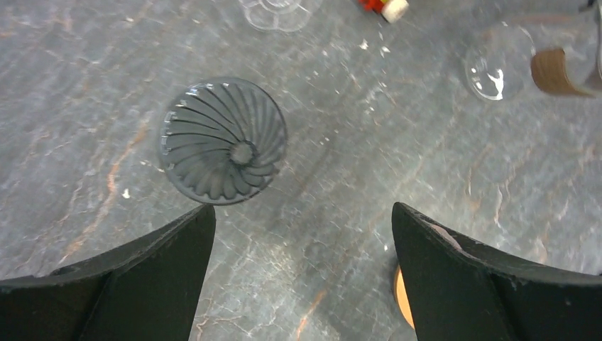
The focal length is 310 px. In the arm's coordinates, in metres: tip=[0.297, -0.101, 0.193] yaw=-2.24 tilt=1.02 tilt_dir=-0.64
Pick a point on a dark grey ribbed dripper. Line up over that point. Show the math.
Dark grey ribbed dripper: pixel (223, 141)
Spot straight below the gripper: (312, 212)
Error right in the image ≈ -0.089 m
Error up in the image ≈ 0.074 m
Image right, in the arm's axes = (cos(yaw), sin(yaw)) = (cos(-2.24), sin(-2.24)) = (-0.620, -0.784)
Image up, in the arm's axes = (-sin(yaw), cos(yaw)) = (0.784, -0.620)
Move = error right × image right + error up × image up = -0.089 × (-0.620, -0.784) + 0.074 × (0.784, -0.620) = (0.113, 0.024) m
Target = tip + move = (0.297, -0.101) + (0.113, 0.024) = (0.410, -0.077) m
Distance to move = √(0.113² + 0.024²) = 0.116 m
Already lined up (within 0.02 m)? 0.116 ≥ 0.02, so no
